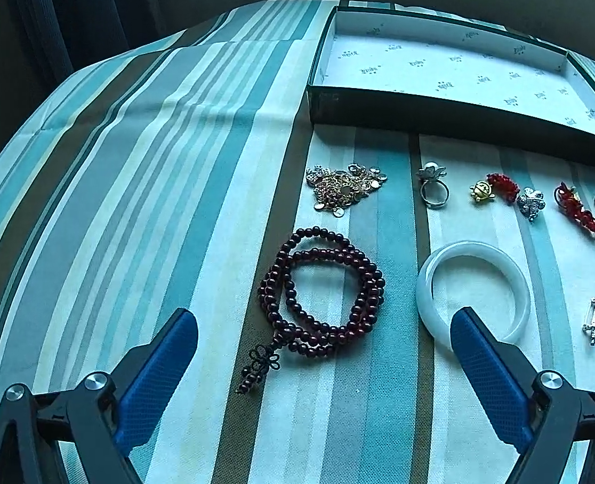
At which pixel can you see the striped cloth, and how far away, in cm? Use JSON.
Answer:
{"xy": [123, 177], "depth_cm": 23.5}

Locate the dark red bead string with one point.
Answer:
(326, 295)

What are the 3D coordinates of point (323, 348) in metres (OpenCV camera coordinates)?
(0.012, 0.051, 0.153)

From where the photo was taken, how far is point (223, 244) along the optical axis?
0.20 m

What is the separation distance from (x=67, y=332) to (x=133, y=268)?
0.214 ft

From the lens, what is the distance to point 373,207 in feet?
0.66

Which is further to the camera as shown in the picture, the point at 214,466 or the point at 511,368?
the point at 214,466

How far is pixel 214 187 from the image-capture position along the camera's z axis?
0.724 feet

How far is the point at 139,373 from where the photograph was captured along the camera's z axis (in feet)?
0.26

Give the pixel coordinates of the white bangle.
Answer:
(475, 290)

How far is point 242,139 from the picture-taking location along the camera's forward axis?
24.6 cm

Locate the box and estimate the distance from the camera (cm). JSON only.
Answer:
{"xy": [459, 113], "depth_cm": 20.8}

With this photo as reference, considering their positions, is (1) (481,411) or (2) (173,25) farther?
(2) (173,25)

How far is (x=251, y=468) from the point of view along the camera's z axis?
12.7 cm

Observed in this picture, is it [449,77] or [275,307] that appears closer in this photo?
[275,307]

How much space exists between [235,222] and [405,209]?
10.8 cm

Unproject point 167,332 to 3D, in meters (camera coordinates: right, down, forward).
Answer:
(-0.042, 0.029, 0.097)

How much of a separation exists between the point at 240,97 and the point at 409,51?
0.20 meters

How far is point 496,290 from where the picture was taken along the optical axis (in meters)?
0.16

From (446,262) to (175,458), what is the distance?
0.18 meters

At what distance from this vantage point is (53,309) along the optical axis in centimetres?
17.6
